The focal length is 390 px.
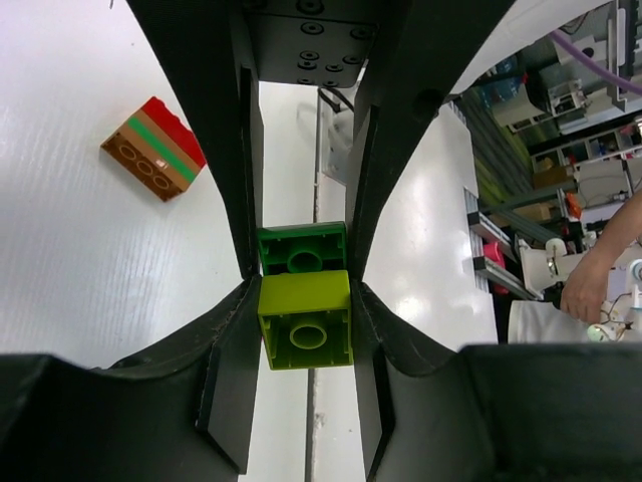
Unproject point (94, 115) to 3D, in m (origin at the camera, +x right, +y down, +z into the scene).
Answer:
(-0.175, -0.095, 0.296)

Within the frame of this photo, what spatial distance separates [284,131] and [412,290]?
1.032 ft

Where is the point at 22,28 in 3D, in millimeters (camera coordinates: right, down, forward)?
(-210, -147, 271)

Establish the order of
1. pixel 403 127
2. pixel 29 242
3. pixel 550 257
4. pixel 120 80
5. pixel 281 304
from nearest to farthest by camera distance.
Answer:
pixel 403 127 < pixel 281 304 < pixel 29 242 < pixel 120 80 < pixel 550 257

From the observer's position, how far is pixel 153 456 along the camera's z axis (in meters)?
0.060

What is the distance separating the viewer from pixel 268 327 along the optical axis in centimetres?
13.7

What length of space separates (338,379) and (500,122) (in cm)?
504.9

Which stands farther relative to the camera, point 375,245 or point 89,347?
point 375,245

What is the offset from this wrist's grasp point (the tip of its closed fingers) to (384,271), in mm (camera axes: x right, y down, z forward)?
(92, 25, 412)

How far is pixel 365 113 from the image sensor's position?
0.394 feet

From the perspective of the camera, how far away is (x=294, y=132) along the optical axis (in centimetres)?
48.1

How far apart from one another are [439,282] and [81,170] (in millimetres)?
578

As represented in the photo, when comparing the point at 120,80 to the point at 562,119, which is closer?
the point at 120,80

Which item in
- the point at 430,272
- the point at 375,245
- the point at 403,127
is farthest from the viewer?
the point at 430,272

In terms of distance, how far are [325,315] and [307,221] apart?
0.326 m

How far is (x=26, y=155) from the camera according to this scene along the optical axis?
25.6cm

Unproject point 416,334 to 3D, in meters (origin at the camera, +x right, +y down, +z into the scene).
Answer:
(0.022, 0.022, 0.092)

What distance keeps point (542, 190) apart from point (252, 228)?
3373mm

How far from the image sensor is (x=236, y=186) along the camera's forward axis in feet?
0.398

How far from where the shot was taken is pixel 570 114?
487.1 cm

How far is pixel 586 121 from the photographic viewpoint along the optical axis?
4864 millimetres

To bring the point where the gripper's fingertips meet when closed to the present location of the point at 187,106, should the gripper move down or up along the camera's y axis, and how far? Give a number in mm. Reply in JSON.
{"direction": "up", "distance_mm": 53}

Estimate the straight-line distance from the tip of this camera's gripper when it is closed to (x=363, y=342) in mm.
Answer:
48

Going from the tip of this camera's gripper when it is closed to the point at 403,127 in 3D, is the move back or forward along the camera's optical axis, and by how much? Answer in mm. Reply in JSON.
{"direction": "back", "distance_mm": 41}

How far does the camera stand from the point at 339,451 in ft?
1.346

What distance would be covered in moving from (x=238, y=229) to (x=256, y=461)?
0.281m

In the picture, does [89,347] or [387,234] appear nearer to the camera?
[89,347]
